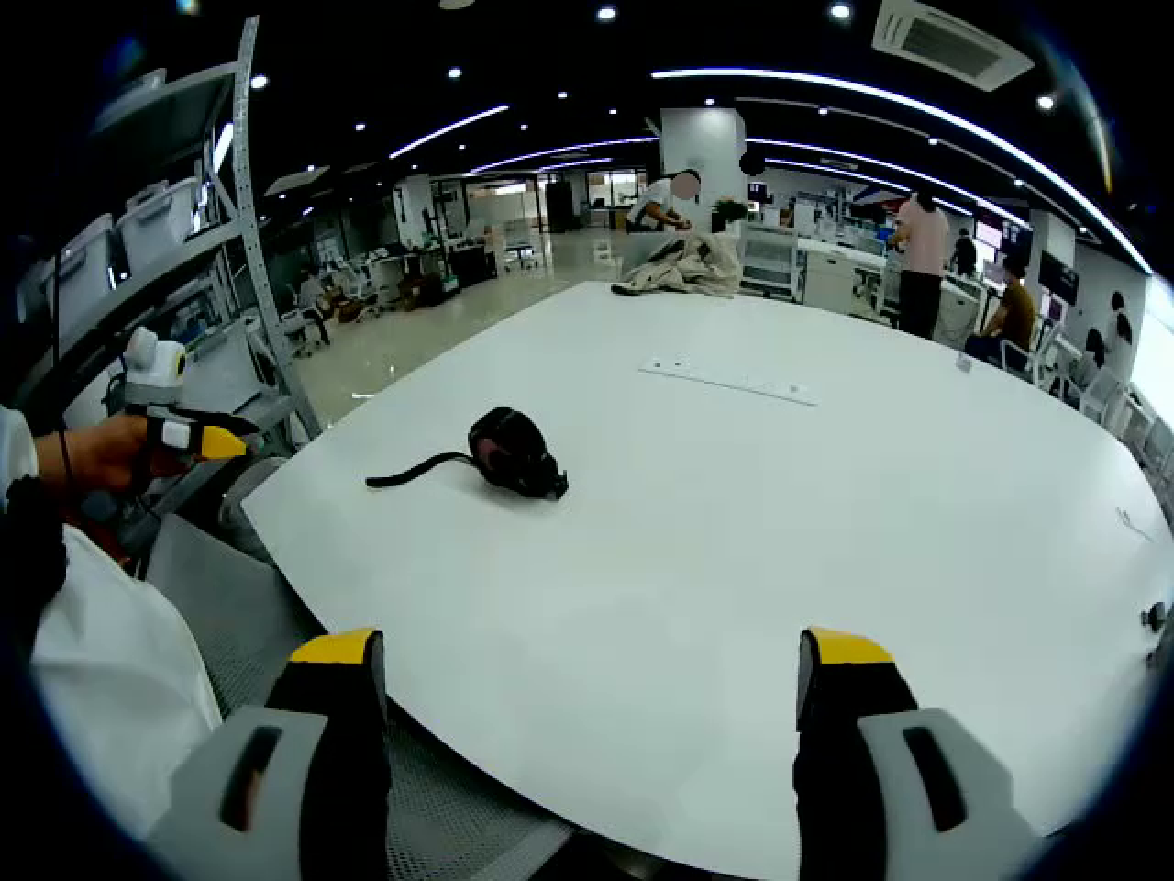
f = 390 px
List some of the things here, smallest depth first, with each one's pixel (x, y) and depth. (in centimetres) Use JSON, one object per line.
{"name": "white plastic strip", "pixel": [725, 377], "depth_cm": 60.4}
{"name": "white office chair", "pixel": [516, 234], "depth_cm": 516.0}

